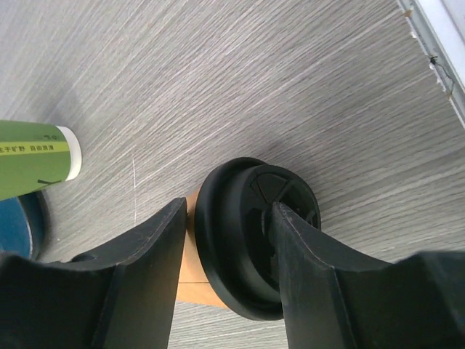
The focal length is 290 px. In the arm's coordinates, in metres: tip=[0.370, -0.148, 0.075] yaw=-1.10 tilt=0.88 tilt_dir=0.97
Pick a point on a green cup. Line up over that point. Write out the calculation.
Green cup: at (41, 156)
Going straight down, the gripper lands at: (228, 208)
Error right in the picture ≈ -0.216 m
Error up in the picture ≈ 0.018 m
Picture right, in the arm's axes = (cos(yaw), sin(yaw)) = (cos(-1.10), sin(-1.10)) = (0.454, -0.891)
Picture up, in the arm's axes = (-sin(yaw), cos(yaw)) = (0.891, 0.454)
Move = error right * picture right + error up * picture up = -0.216 * (0.454, -0.891) + 0.018 * (0.891, 0.454) = (-0.082, 0.201) m
New position = tip + move = (0.370, -0.148) + (-0.082, 0.201) = (0.288, 0.053) m
Distance to move = sqrt((-0.082)^2 + 0.201^2) = 0.217 m
Lined up before the move (within 0.02 m)? 0.217 >= 0.02, so no
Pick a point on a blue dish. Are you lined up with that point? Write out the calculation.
Blue dish: at (22, 214)
Going straight down, the gripper lands at: (228, 208)
Error right in the picture ≈ -0.304 m
Error up in the picture ≈ -0.054 m
Picture right, in the arm's axes = (cos(yaw), sin(yaw)) = (cos(-1.10), sin(-1.10)) = (0.454, -0.891)
Picture up, in the arm's axes = (-sin(yaw), cos(yaw)) = (0.891, 0.454)
Move = error right * picture right + error up * picture up = -0.304 * (0.454, -0.891) + (-0.054) * (0.891, 0.454) = (-0.186, 0.246) m
New position = tip + move = (0.370, -0.148) + (-0.186, 0.246) = (0.184, 0.098) m
Distance to move = sqrt((-0.186)^2 + 0.246^2) = 0.308 m
Lined up (within 0.02 m)? 0.308 >= 0.02, so no
